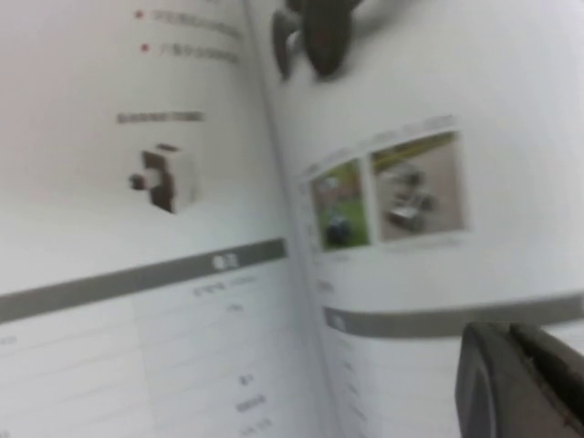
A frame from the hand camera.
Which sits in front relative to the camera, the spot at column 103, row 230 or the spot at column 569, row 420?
The spot at column 569, row 420.
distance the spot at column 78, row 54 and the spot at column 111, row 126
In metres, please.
0.026 m.
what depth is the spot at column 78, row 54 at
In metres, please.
0.189 m.
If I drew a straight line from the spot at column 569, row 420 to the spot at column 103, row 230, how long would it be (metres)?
0.149 m.
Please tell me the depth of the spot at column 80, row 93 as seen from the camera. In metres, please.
0.187 m.
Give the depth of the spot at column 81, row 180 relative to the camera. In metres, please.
0.183 m.
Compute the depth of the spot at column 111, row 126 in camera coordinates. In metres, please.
0.191 m.
